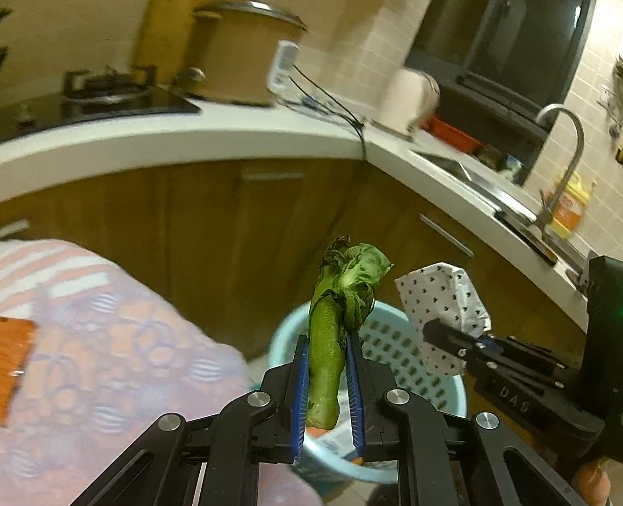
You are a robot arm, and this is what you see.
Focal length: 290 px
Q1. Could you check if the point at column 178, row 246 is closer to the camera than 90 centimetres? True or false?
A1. true

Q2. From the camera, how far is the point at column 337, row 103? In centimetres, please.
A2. 103.8

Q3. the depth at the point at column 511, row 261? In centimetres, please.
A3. 45.4

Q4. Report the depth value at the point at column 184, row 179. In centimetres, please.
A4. 40.4

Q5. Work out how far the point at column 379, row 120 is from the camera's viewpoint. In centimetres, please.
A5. 87.0

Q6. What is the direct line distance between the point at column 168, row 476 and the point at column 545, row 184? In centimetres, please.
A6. 115.1

